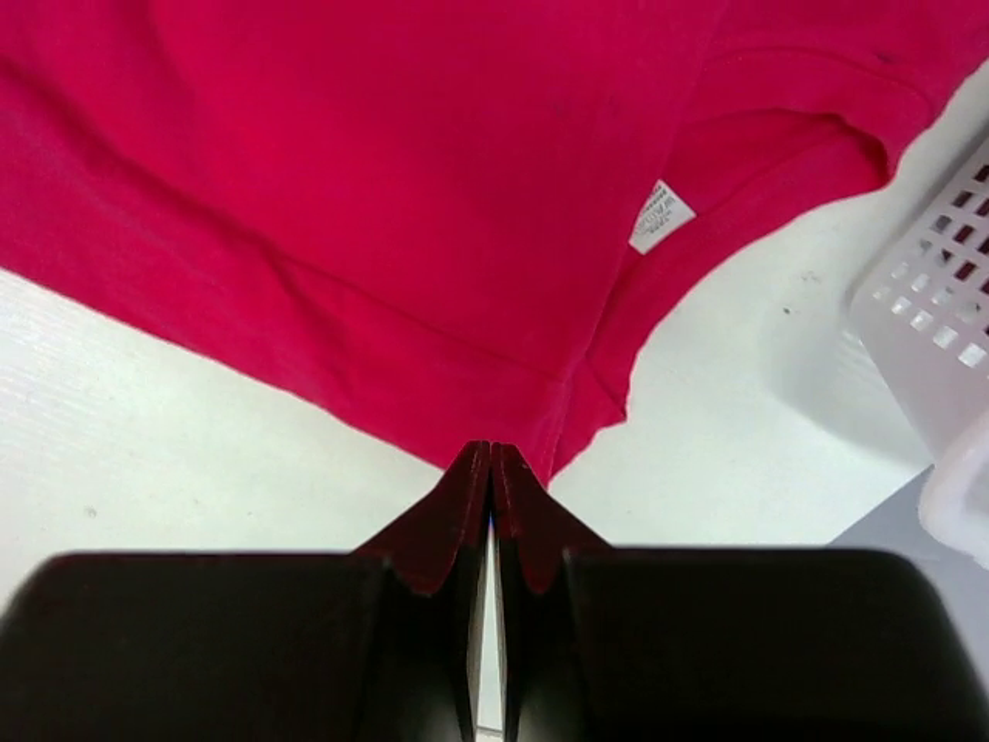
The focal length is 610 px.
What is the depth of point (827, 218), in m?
0.240
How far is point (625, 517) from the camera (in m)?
0.322
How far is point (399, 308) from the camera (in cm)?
22.3
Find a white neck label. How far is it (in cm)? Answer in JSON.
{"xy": [662, 217], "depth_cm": 22.2}
